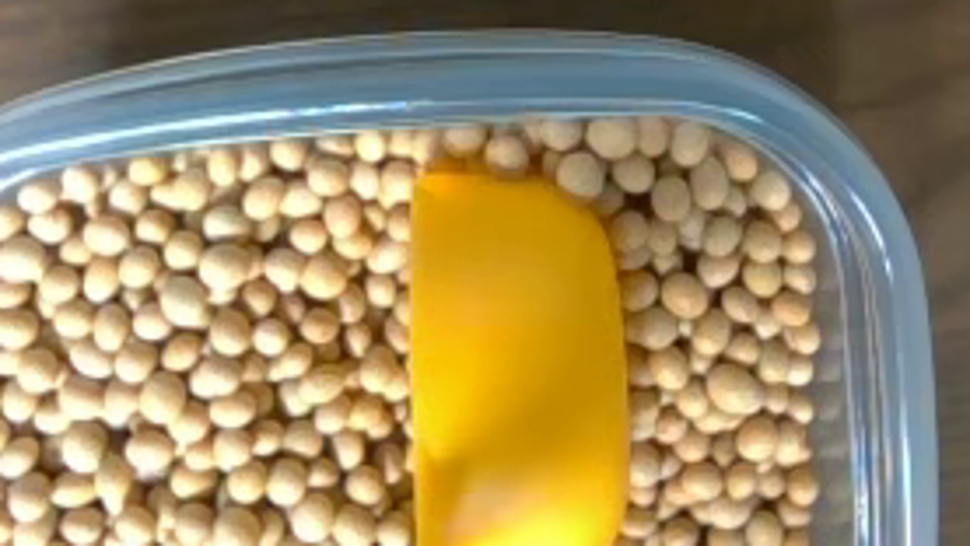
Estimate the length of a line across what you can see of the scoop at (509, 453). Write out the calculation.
Actual size ≈ 3.3 cm
Edge pixels: (411, 453), (628, 453)
Size in pixels = 628 - 411 = 217 px
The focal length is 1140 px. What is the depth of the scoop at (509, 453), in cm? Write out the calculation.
Depth = focal length * actual size / size in pixels = 1140 * 3.3 / 217 = 17.3 cm
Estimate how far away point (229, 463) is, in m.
0.181
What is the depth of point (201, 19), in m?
0.230
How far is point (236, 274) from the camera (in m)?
0.177
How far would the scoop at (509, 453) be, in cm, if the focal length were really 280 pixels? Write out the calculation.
Depth = focal length * actual size / size in pixels = 280 * 3.3 / 217 = 4.3 cm
